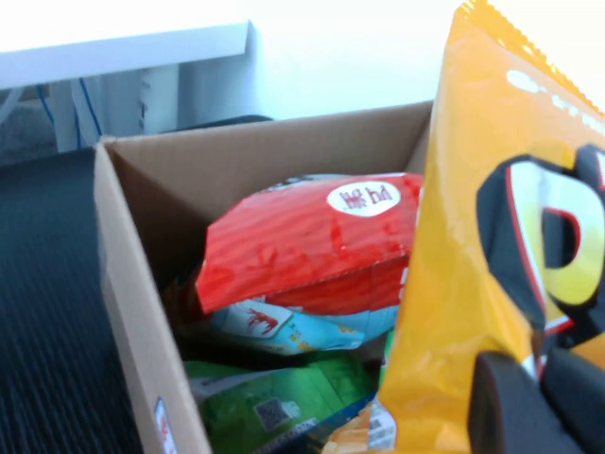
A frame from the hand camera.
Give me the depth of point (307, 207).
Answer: 30.1 cm
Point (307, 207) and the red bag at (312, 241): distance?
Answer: 2.2 cm
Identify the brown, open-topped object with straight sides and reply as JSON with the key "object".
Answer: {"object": "cardboard box"}
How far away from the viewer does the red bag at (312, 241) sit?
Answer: 28.9 cm
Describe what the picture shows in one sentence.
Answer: A gripper holds a yellow-orange bag beside an open cardboard box containing red, blue and green packages.
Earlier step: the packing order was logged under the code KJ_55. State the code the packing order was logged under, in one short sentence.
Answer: The packing order was logged under the code KJ_55.
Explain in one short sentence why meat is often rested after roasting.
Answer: Resting lets the juices settle back into the meat so that fewer run out when it is cut.
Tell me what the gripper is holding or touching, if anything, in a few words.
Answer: A yellow-orange snack bag
